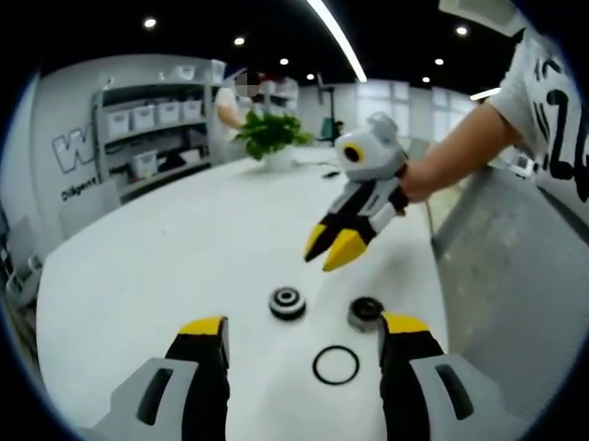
**the depth at point column 290, row 89?**
155.4 inches

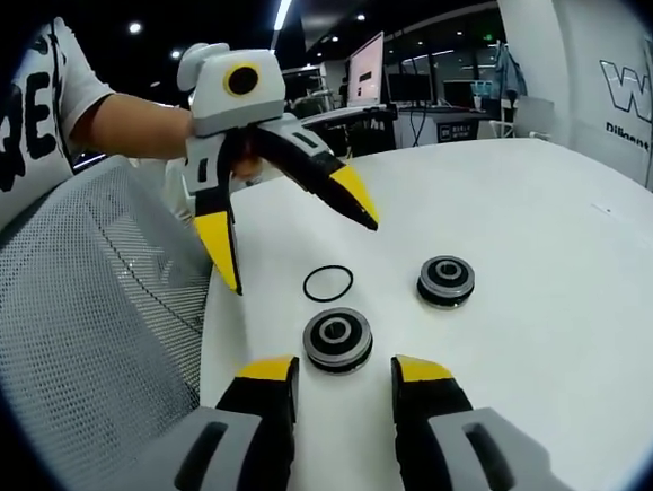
**the depth at point column 527, row 218?**
8.5 inches

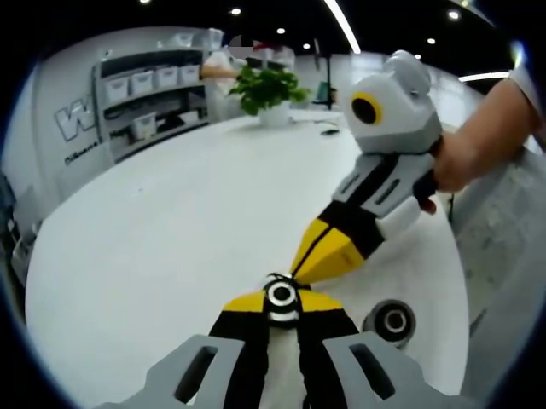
**the depth at point column 367, row 86?**
3.8 inches

